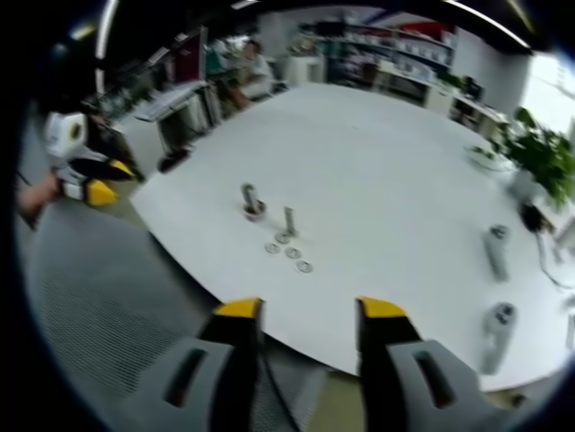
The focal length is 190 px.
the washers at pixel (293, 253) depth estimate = 12 inches
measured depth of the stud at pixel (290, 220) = 11 inches
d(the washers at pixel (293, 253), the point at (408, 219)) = 9 inches
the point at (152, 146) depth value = 61 inches
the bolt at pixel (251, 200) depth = 12 inches
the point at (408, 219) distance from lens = 13 inches
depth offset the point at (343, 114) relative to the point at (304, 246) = 13 inches
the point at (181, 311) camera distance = 9 inches
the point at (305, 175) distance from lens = 16 inches
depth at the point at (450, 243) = 11 inches
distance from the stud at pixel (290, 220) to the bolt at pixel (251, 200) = 3 inches
